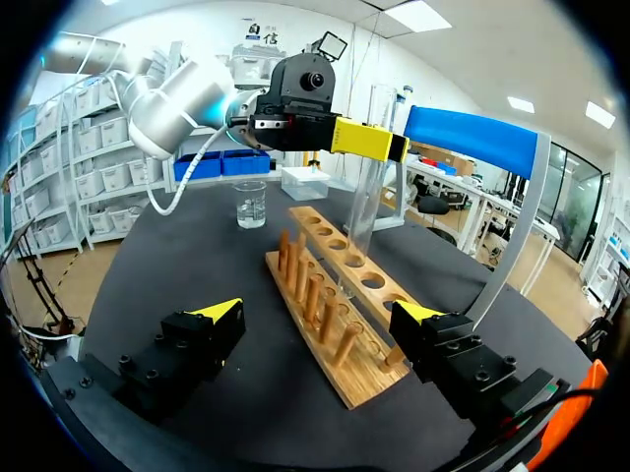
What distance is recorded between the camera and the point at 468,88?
2824mm

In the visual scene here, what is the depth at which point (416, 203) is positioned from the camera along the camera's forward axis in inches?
121.57

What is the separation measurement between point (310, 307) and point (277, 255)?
0.131 meters

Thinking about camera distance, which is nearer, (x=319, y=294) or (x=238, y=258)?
(x=319, y=294)

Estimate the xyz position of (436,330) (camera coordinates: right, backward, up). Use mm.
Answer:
(43, -61, -38)

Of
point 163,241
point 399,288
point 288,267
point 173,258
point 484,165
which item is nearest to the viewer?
point 399,288

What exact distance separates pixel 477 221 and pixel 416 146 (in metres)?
1.980

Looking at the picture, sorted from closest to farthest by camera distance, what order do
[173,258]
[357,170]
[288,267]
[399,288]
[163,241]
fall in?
[399,288] → [288,267] → [173,258] → [163,241] → [357,170]

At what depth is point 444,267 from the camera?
1.087 feet

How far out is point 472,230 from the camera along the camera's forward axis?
1588mm

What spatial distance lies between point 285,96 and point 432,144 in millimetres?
229

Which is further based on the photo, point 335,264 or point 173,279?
point 173,279

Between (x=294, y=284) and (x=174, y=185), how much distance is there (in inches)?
68.80

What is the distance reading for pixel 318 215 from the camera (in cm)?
27.2

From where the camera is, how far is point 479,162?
4.173m

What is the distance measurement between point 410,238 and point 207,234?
0.423 m

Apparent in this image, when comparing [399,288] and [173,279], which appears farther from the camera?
[173,279]

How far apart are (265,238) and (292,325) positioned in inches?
7.74

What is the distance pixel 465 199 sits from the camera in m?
3.179

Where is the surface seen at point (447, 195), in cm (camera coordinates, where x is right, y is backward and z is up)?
(205.8, -285.3, 55.5)

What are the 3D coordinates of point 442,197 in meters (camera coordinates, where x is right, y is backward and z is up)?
(1.920, -2.807, 0.508)

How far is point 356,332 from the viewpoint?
13.5 cm

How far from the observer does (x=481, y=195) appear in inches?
50.93
